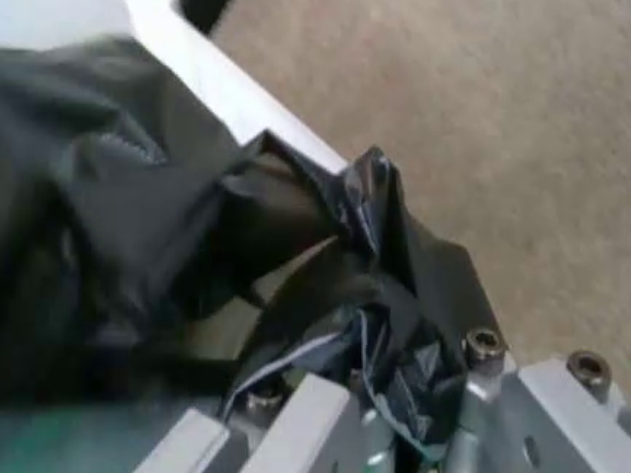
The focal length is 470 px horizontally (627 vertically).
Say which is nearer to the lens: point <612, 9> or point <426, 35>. point <612, 9>
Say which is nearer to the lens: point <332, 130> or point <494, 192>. point <494, 192>
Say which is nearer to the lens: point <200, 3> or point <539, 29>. point <539, 29>
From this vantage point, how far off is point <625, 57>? 31 cm
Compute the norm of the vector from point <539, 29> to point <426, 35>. 9 cm
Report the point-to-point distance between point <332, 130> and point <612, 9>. 23 cm
